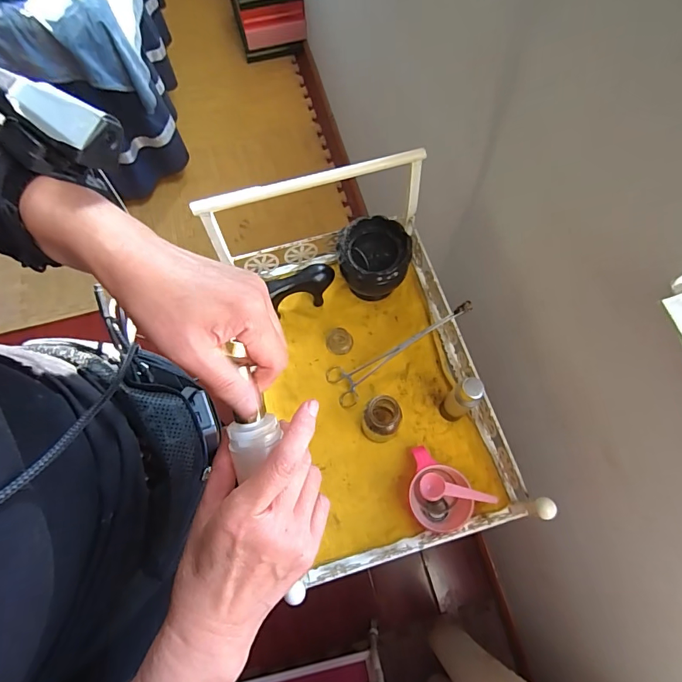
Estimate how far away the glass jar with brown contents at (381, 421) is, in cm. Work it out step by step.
Opposite edges: (381, 395), (381, 442)
Physical span across the view ≈ 6.9 cm
Span in pixels = 442 - 395 = 47 px
Focal length ≈ 430 px
Depth = focal length * physical span / span in pixels = 430 * 6.9 / 47 = 63.1 cm
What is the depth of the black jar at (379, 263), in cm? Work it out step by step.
Opposite edges: (374, 215), (374, 301)
Physical span across the view ≈ 14.2 cm
Span in pixels = 301 - 215 = 86 px
Depth = focal length * physical span / span in pixels = 430 * 14.2 / 86 = 71.0 cm
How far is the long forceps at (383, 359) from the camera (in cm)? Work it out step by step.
Opposite edges: (326, 380), (472, 308)
Physical span across the view ≈ 25.4 cm
Span in pixels = sqrt((472 - 326)^2 + (380 - 308)^2) = 163 px
Depth = focal length * physical span / span in pixels = 430 * 25.4 / 163 = 67.0 cm
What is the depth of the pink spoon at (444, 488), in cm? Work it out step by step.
Opposite edges: (423, 474), (496, 503)
Physical span across the view ≈ 10.6 cm
Span in pixels = sqrt((496 - 423)^2 + (503 - 474)^2) = 79 px
Depth = focal length * physical span / span in pixels = 430 * 10.6 / 79 = 57.7 cm
